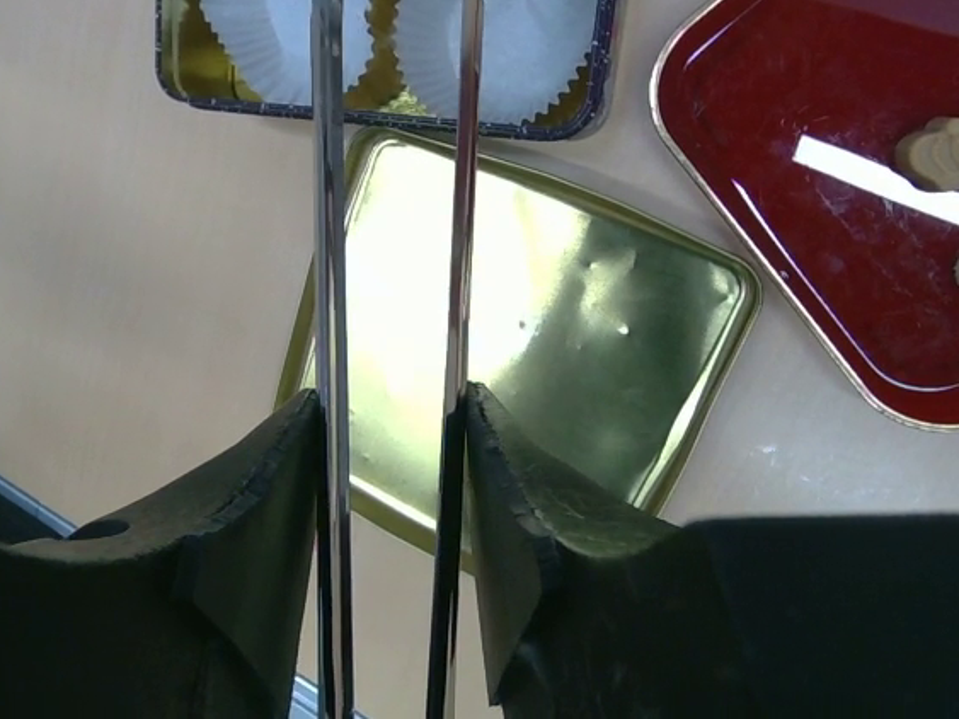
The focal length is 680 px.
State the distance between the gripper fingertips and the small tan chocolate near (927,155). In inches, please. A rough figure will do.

7 inches.

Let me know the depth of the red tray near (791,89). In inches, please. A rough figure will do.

9 inches.

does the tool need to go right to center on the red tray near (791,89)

Yes.

